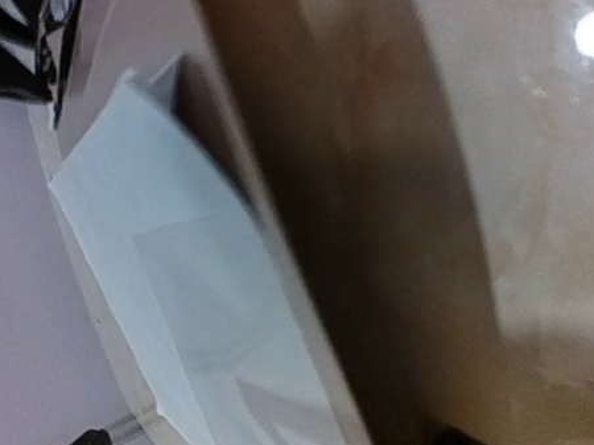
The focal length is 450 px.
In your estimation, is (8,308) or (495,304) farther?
(8,308)

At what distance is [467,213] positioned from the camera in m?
0.07

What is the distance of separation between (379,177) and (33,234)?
0.56 meters

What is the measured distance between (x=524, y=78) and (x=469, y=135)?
0.043 feet

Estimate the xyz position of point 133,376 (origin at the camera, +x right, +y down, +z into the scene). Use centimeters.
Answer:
(-17.1, 16.4, 43.4)

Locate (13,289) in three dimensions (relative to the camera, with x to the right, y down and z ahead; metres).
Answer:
(-0.376, 0.090, 0.513)

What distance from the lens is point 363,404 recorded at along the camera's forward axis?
0.376 ft

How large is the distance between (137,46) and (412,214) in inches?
4.51

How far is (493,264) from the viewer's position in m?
0.07

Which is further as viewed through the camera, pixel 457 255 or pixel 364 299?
pixel 364 299

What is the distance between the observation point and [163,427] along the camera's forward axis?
417mm

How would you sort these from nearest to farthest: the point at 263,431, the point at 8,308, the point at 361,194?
1. the point at 361,194
2. the point at 263,431
3. the point at 8,308

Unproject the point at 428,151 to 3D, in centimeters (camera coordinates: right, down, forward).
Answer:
(2.2, -1.2, 7.3)

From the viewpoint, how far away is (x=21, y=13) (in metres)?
0.14

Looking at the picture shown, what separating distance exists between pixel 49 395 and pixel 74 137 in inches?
19.78

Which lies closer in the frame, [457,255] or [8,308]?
[457,255]

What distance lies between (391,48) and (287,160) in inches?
1.60

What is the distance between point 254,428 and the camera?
0.18 m

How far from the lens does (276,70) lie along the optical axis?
0.313 ft

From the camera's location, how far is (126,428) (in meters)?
0.66

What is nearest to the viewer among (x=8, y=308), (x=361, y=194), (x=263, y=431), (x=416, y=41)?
(x=416, y=41)

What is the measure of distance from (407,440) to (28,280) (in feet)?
1.88

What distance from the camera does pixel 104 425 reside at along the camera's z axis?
652mm
